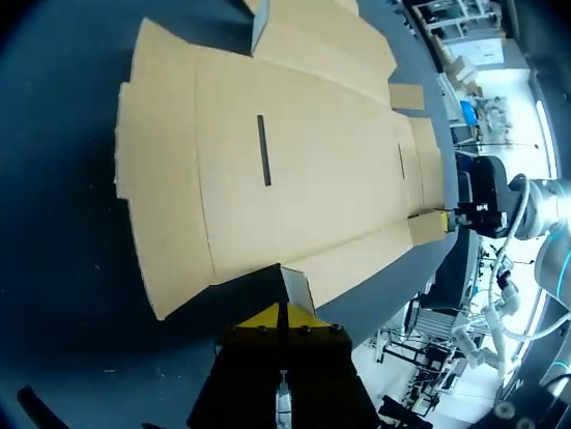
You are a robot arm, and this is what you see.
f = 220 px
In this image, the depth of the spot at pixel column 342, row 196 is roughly 16.8 cm.
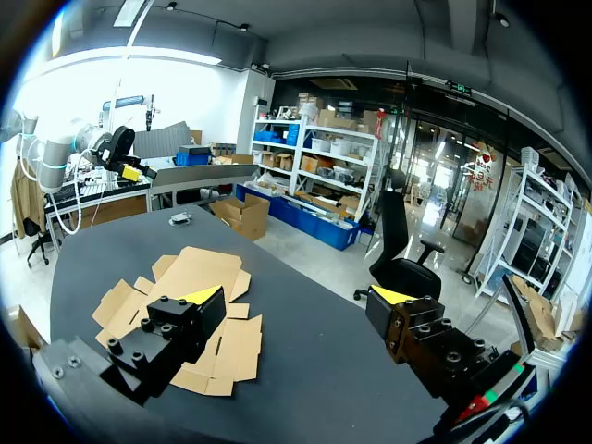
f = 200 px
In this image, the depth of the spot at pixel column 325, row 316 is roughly 39.4 cm.
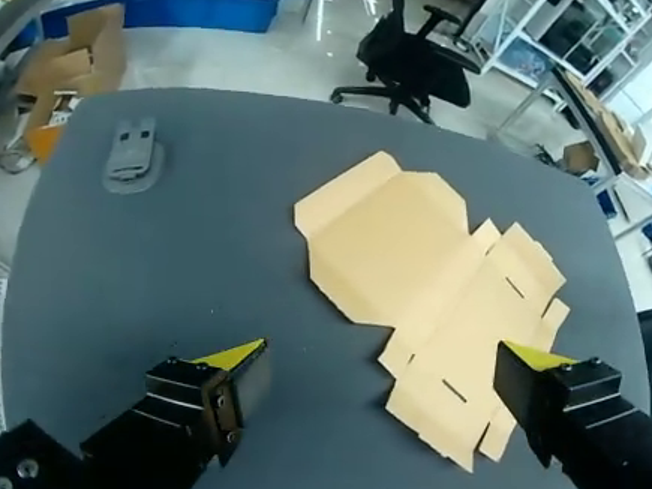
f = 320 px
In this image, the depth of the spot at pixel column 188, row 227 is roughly 32.9 cm.
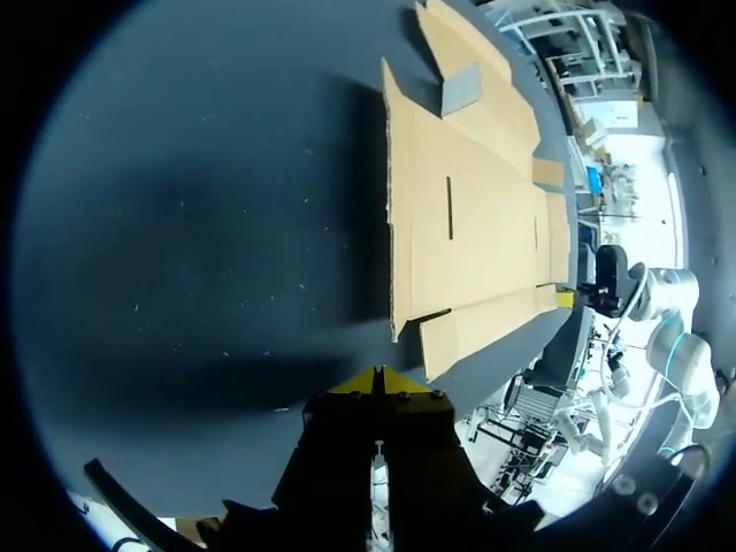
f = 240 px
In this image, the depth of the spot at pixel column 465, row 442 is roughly 182.9 cm.
